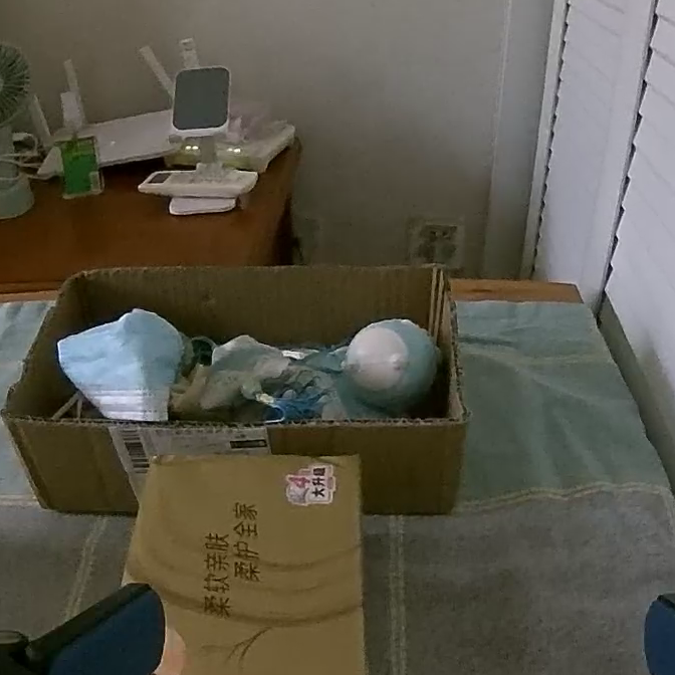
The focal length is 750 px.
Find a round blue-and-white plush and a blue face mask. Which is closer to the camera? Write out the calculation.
Round blue-and-white plush: at (391, 362), depth ≈ 36.6 cm
Blue face mask: at (123, 366), depth ≈ 32.0 cm
Depths: 32.0 < 36.6
Closer: blue face mask
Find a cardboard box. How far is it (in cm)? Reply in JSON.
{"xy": [83, 465], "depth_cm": 33.9}
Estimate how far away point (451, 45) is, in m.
0.904
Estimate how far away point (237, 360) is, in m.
0.356
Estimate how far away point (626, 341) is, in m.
0.530
